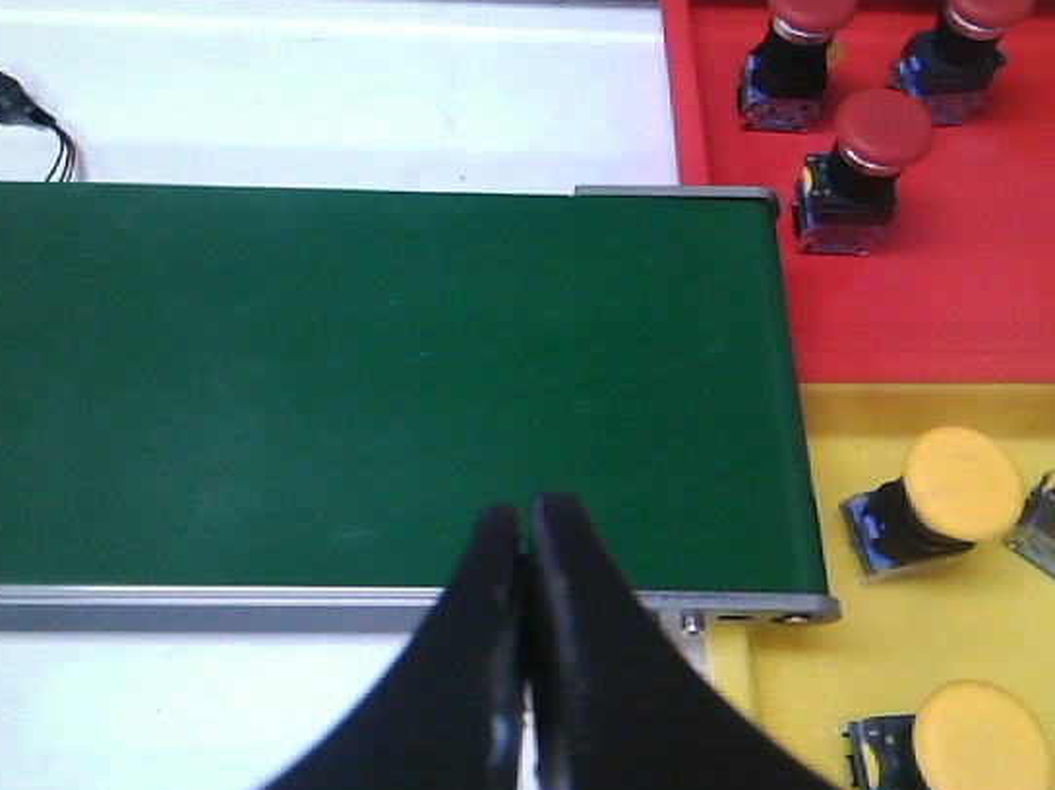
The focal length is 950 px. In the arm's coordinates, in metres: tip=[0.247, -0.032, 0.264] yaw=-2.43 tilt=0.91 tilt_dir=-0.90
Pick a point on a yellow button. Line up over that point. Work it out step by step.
Yellow button: pixel (982, 752)
Going straight down, the gripper lands at: (515, 762)
Gap right in the picture ≈ 0.131 m
Gap up in the picture ≈ 0.000 m
Picture right, in the arm's axes = (cos(yaw), sin(yaw)) = (cos(-2.43), sin(-2.43)) = (-0.757, -0.653)
Picture up, in the arm's axes = (-sin(yaw), cos(yaw)) = (0.653, -0.757)
Move = gap right × picture right + gap up × picture up = 0.131 × (-0.757, -0.653) + 0.000 × (0.653, -0.757) = (-0.099, -0.086) m
Target = tip + move = (0.247, -0.032) + (-0.099, -0.086) = (0.148, -0.118) m
Length of the move = √((-0.099)² + (-0.086)²) = 0.131 m
Already lined up (within 0.02 m)? 0.131 ≥ 0.02, so no
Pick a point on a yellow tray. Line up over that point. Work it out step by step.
Yellow tray: pixel (990, 618)
Going straight down, the gripper lands at: (515, 762)
Gap right in the picture ≈ 0.180 m
Gap up in the picture ≈ 0.055 m
Picture right, in the arm's axes = (cos(yaw), sin(yaw)) = (cos(-2.43), sin(-2.43)) = (-0.757, -0.653)
Picture up, in the arm's axes = (-sin(yaw), cos(yaw)) = (0.653, -0.757)
Move = gap right × picture right + gap up × picture up = 0.180 × (-0.757, -0.653) + 0.055 × (0.653, -0.757) = (-0.100, -0.159) m
Target = tip + move = (0.247, -0.032) + (-0.100, -0.159) = (0.147, -0.191) m
Length of the move = √((-0.100)² + (-0.159)²) = 0.188 m
Already lined up (within 0.02 m)? 0.188 ≥ 0.02, so no
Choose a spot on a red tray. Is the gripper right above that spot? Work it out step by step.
Red tray: pixel (1007, 277)
Going straight down, the gripper lands at: (515, 762)
Gap right in the picture ≈ 0.223 m
Gap up in the picture ≈ 0.202 m
Picture right, in the arm's axes = (cos(yaw), sin(yaw)) = (cos(-2.43), sin(-2.43)) = (-0.757, -0.653)
Picture up, in the arm's axes = (-sin(yaw), cos(yaw)) = (0.653, -0.757)
Move = gap right × picture right + gap up × picture up = 0.223 × (-0.757, -0.653) + 0.202 × (0.653, -0.757) = (-0.037, -0.299) m
Target = tip + move = (0.247, -0.032) + (-0.037, -0.299) = (0.210, -0.331) m
Length of the move = √((-0.037)² + (-0.299)²) = 0.301 m
Lined up (within 0.02 m)? 0.301 ≥ 0.02, so no
